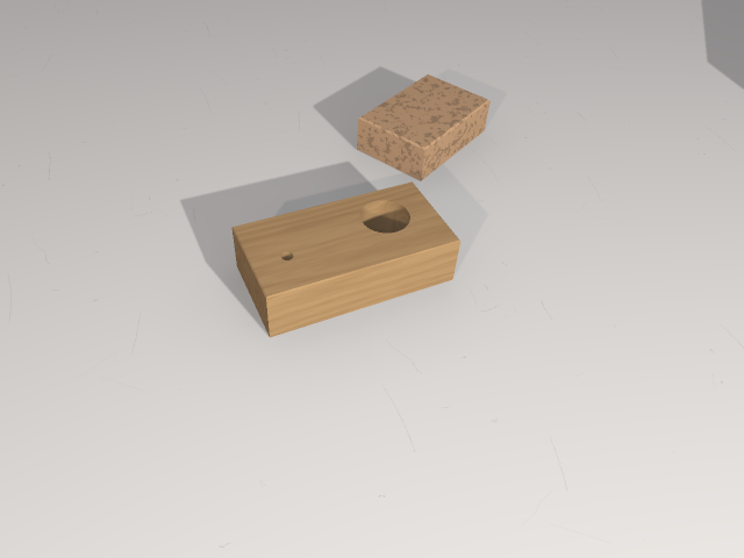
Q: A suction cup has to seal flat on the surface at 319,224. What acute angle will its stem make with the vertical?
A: About 0 degrees.
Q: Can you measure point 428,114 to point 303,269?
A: About 5 inches.
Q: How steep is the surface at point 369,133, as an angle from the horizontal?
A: About 90 degrees.
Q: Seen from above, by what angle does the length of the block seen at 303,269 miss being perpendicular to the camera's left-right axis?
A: About 61 degrees.
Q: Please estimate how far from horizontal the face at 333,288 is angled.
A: About 90 degrees.
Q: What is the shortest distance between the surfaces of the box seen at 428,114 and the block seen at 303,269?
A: About 1 inch.
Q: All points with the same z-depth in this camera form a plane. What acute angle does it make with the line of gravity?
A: About 46 degrees.
